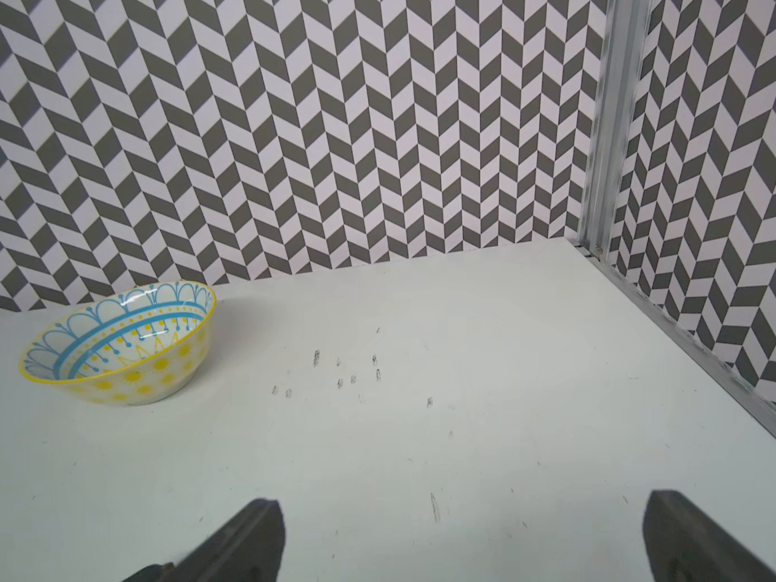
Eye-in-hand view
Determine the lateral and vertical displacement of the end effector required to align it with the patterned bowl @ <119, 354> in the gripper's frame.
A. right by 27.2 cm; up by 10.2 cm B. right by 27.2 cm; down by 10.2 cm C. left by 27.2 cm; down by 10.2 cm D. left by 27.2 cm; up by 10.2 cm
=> C.
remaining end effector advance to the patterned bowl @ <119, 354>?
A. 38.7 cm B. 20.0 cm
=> B.
